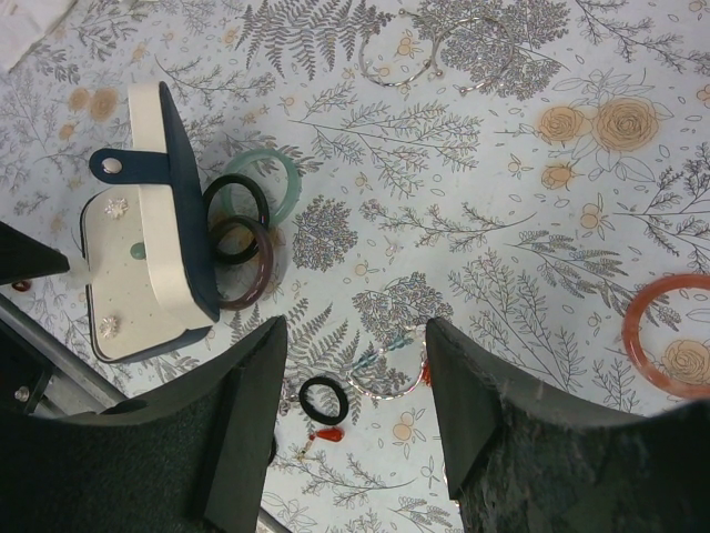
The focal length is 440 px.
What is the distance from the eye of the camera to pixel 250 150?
1.278ft

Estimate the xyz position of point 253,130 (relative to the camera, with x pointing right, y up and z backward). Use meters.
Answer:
(-0.096, 0.128, -0.393)

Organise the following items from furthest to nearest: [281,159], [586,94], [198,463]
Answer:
[281,159] → [586,94] → [198,463]

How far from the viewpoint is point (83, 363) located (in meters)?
0.413

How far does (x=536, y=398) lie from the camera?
0.260 feet

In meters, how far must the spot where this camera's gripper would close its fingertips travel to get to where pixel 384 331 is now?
0.176

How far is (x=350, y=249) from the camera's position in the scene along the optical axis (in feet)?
1.124

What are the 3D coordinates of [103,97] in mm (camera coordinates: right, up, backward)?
(-277, 189, -467)

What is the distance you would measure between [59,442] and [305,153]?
34.9 centimetres

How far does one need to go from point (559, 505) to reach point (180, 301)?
235mm

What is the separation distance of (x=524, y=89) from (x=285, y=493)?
13.82 inches

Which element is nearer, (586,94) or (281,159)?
(586,94)

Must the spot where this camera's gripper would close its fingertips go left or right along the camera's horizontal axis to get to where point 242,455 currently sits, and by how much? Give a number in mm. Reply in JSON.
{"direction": "left", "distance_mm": 25}

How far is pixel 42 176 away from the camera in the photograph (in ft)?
1.562

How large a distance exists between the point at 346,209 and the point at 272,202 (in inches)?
2.72

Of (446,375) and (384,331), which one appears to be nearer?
(446,375)

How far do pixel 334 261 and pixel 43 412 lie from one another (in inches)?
12.97

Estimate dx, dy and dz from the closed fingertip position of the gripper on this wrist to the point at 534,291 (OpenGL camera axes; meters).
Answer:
(0.120, 0.005, -0.145)

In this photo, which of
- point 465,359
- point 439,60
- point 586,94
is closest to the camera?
point 465,359

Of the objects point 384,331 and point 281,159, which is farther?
point 281,159

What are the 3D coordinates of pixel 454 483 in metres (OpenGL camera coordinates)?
(0.024, -0.054, -0.110)

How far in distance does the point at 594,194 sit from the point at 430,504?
9.34 inches

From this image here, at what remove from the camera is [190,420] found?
0.068 metres

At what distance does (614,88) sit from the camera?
30.0 centimetres

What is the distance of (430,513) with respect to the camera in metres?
0.291

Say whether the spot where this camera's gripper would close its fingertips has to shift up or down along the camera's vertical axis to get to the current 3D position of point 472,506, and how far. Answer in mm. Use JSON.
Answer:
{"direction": "down", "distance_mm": 33}

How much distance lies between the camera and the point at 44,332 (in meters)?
0.437
